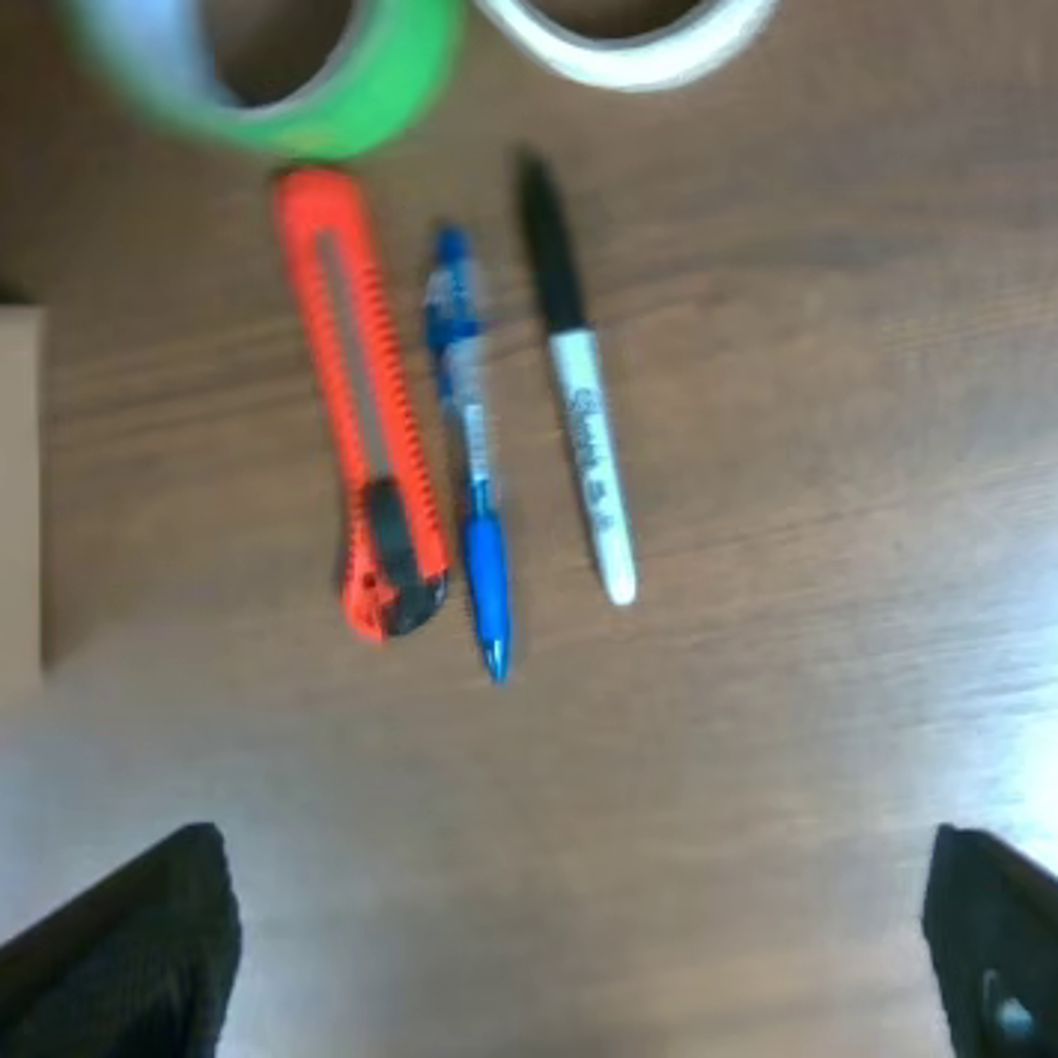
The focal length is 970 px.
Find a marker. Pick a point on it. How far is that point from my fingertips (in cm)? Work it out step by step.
Where the fingertips would meet: pixel (585, 873), depth ≈ 9.5 cm
Marker: pixel (546, 227), depth ≈ 28.9 cm
Forward = object depth - fingertip depth = 28.9 - 9.5 = 19.4 cm
Right of the fingertips ≈ -1.2 cm
Down from the fingertips ≈ -12.2 cm
Distance = √(forward² + right² + down²) = √(19.4² + (-1.2)² + (-12.2)²) = 22.9 cm
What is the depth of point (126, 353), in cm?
32.0
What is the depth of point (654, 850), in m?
0.339
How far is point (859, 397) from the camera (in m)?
0.297
